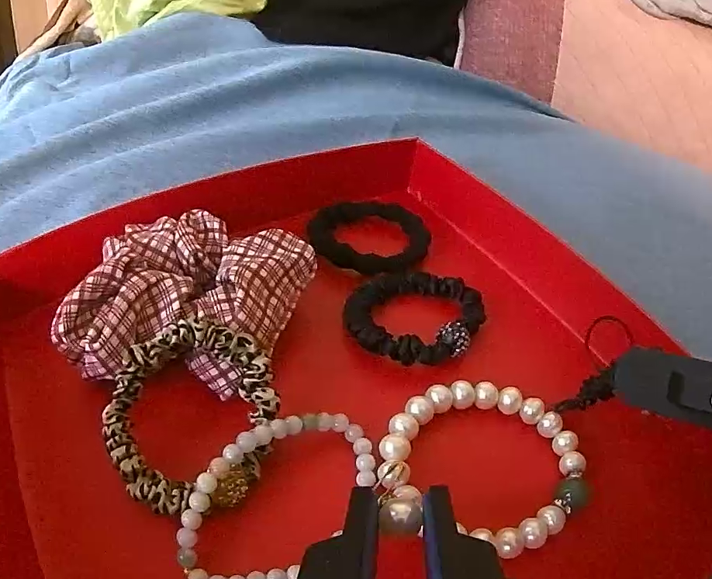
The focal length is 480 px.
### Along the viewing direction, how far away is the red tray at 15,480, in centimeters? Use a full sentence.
The camera is separated from the red tray at 15,480 by 12.1 cm.

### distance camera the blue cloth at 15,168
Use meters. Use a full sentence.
The distance from the camera to the blue cloth at 15,168 is 0.265 m.

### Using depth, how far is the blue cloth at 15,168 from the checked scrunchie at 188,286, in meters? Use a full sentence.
The real-world distance between the blue cloth at 15,168 and the checked scrunchie at 188,286 is approximately 0.227 m.

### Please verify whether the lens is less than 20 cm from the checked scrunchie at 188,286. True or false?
True

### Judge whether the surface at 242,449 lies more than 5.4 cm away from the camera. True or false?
True

